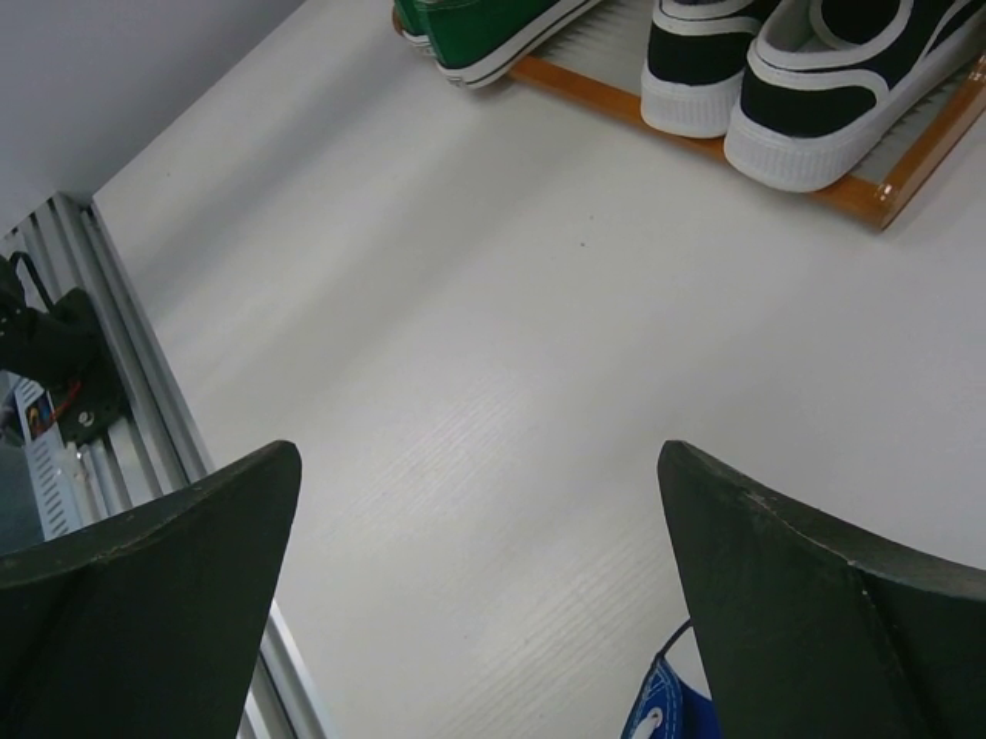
<question>Figure out the distance from the fingertips to the black canvas shoe @ (840, 68).</question>
<answer>30.0 centimeters.</answer>
<question>How far should the end effector advance along its axis to be level with the green shoe @ (478, 37)?</question>
<answer>44.1 centimeters.</answer>
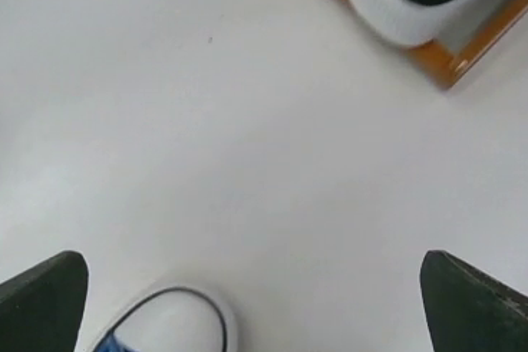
<question>Figure out the distance from the fingertips to the white toe cap @ (178, 331).</question>
<answer>19.9 centimeters.</answer>
